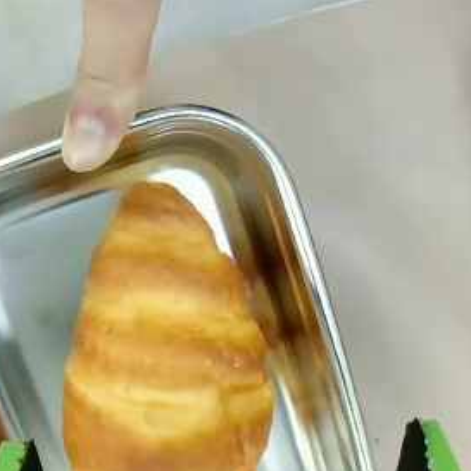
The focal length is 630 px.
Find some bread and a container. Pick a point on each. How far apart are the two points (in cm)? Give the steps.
Bread: pixel (161, 387), depth ≈ 17.7 cm
Container: pixel (330, 375), depth ≈ 17.2 cm
Difference across the image ≈ 4.8 cm
Depth difference = 17.7 - 17.2 = 0.5 cm
Straight-line distance = √(difference across the image² + depth difference²) = √(4.8² + 0.5²) = 4.8 cm
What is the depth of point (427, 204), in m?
0.22
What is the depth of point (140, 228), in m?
0.18
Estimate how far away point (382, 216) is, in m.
0.22
